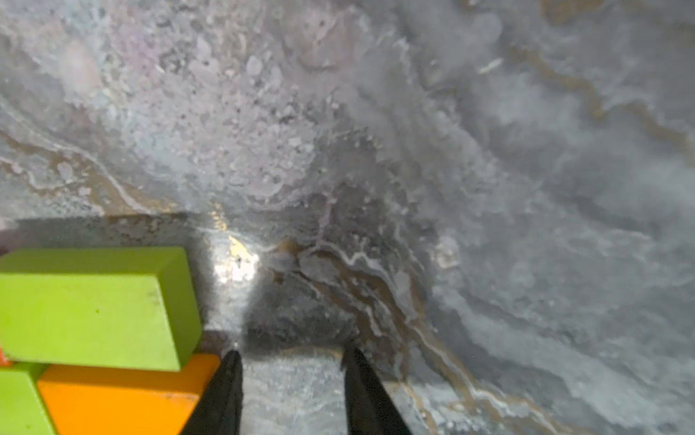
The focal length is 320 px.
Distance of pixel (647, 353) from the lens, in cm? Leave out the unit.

9.9

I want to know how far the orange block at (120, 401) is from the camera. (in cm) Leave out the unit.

9.1

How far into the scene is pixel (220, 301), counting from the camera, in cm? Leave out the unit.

9.4

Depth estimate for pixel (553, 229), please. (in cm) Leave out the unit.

8.5

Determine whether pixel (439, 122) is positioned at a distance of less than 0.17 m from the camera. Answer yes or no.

yes

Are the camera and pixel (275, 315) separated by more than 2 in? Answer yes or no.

yes

